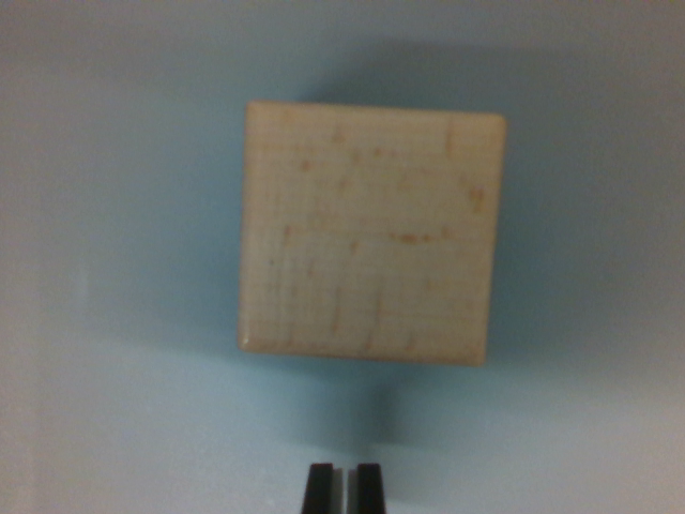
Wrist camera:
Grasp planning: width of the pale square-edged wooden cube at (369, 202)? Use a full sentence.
The pale square-edged wooden cube at (369, 202) is approximately 44 mm in width.
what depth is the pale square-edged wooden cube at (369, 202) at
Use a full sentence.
Seen from the camera, the pale square-edged wooden cube at (369, 202) lies at a depth of 113 mm.
